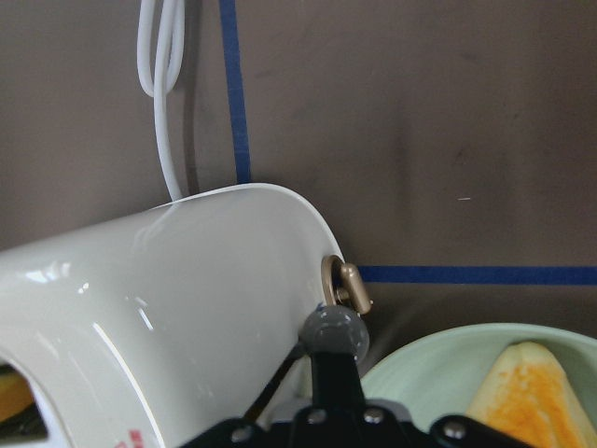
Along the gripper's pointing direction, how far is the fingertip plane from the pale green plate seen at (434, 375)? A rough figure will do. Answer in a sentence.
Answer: Measured along the approach axis, the fingertips are short of the pale green plate seen at (434, 375) by 3 in.
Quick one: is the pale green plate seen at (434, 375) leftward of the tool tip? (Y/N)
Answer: N.
